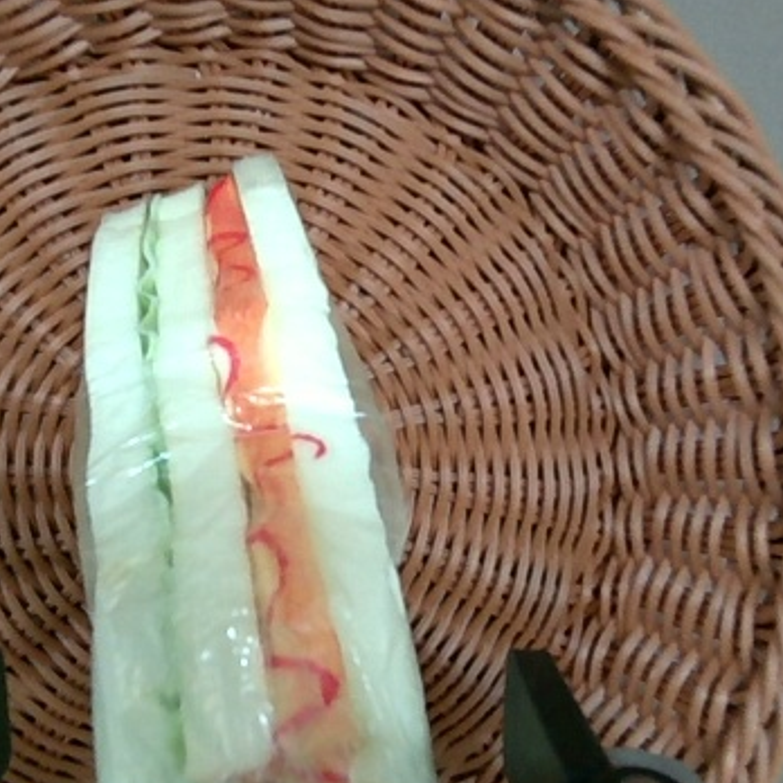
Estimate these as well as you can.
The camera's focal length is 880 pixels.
(1) Figure out the distance from the fingertips to the sandwich at (244, 559). If something is missing from the image, reply unknown.
Solution: ~3.9 centimetres.
